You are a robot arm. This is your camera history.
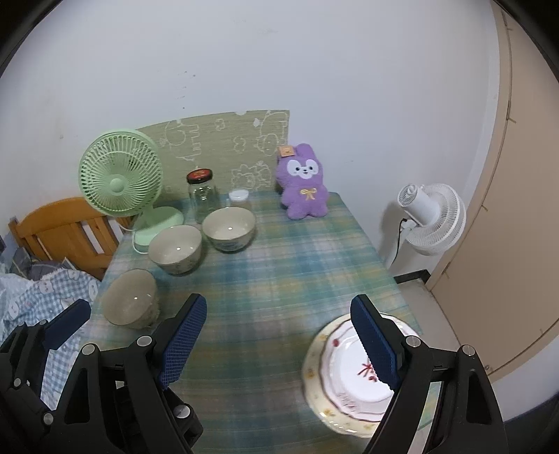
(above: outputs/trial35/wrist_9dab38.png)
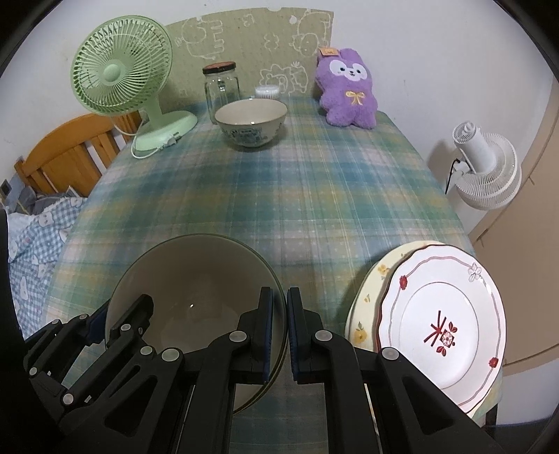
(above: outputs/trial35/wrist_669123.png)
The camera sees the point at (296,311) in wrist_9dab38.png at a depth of 38.2cm.
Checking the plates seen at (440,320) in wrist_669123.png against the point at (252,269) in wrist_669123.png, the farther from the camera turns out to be the plates seen at (440,320) in wrist_669123.png.
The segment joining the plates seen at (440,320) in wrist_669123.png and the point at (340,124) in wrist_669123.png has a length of 41.0cm.
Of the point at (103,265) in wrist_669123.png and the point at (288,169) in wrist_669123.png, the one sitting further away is the point at (288,169) in wrist_669123.png.
